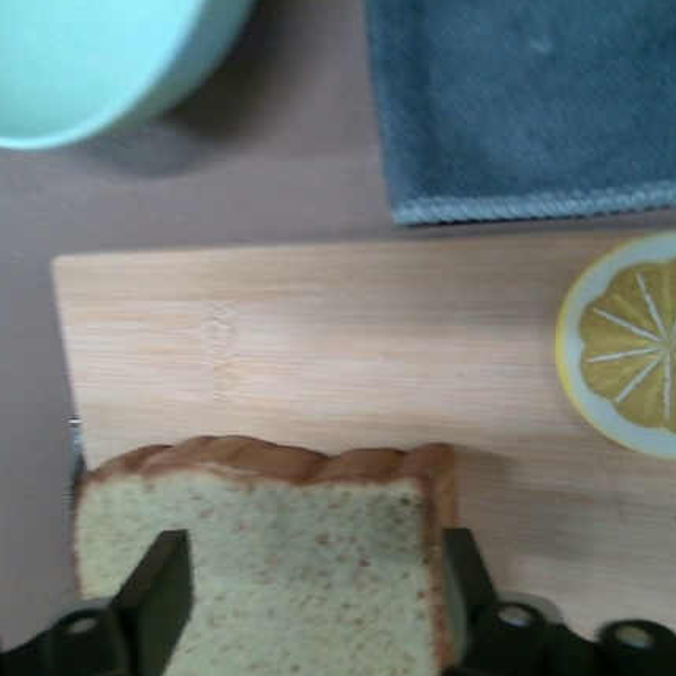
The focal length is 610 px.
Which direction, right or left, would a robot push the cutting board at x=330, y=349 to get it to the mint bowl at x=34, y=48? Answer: Left
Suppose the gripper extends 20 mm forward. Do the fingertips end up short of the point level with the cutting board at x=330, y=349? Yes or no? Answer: Yes
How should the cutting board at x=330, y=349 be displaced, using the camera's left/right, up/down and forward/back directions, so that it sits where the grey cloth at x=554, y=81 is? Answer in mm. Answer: Right: 60 mm, up: 71 mm and back: 33 mm
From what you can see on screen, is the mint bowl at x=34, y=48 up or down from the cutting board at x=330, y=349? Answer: Up
